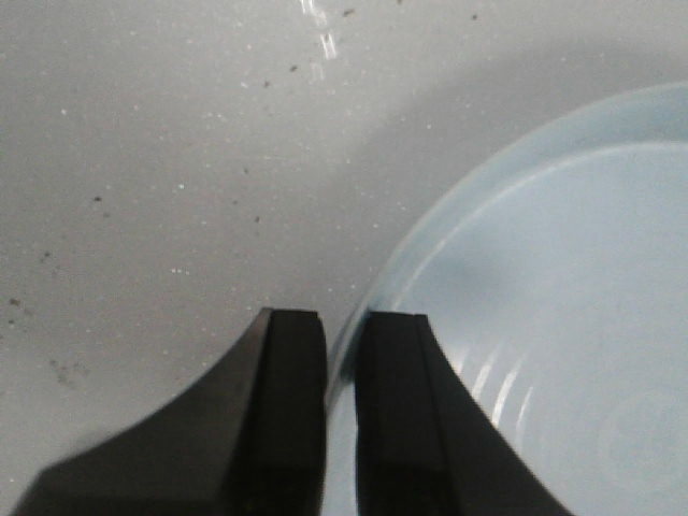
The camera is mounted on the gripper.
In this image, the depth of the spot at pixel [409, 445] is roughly 7 centimetres.
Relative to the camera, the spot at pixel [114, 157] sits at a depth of 12 centimetres.
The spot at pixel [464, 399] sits 9 centimetres from the camera.
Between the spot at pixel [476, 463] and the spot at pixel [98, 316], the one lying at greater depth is the spot at pixel [98, 316].
